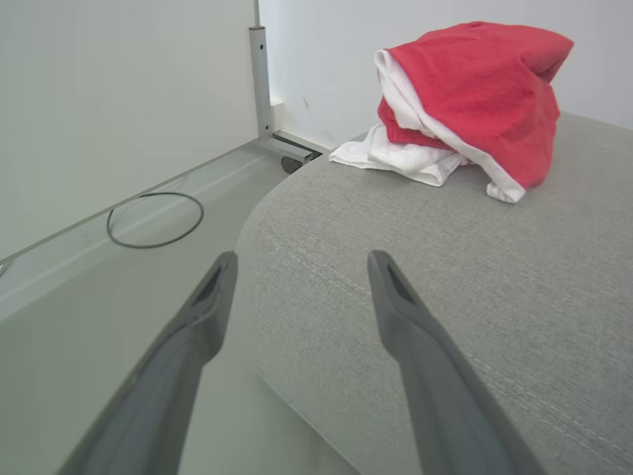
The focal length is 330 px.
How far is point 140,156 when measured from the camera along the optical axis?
68.9 centimetres

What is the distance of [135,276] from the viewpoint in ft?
2.036

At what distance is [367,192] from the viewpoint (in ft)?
1.007

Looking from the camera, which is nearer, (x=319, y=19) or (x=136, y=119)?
(x=136, y=119)

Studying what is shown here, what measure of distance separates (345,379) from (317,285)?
0.079m

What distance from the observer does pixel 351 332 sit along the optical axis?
247mm

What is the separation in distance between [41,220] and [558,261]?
76.6 centimetres

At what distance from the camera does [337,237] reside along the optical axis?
0.275 metres

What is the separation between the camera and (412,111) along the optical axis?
295mm

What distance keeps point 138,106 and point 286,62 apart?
1.531 feet

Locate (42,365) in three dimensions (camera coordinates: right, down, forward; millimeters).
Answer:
(-424, 197, 455)

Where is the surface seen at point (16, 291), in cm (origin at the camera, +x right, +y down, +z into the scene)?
(-57.4, 10.2, 56.5)

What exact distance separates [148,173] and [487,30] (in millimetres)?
683

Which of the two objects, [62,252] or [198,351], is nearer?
[198,351]

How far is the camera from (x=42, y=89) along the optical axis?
0.503 metres

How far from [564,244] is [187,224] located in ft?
2.391

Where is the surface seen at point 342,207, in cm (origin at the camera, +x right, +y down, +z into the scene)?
(2.3, -2.7, 29.6)

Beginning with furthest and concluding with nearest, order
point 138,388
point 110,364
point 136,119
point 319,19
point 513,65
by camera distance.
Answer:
point 319,19, point 136,119, point 110,364, point 513,65, point 138,388

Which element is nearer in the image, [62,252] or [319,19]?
[62,252]

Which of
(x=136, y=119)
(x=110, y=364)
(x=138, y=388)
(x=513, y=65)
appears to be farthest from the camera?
(x=136, y=119)

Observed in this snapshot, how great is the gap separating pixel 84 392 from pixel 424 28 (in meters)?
0.903

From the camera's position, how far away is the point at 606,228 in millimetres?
255

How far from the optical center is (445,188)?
30.4 centimetres
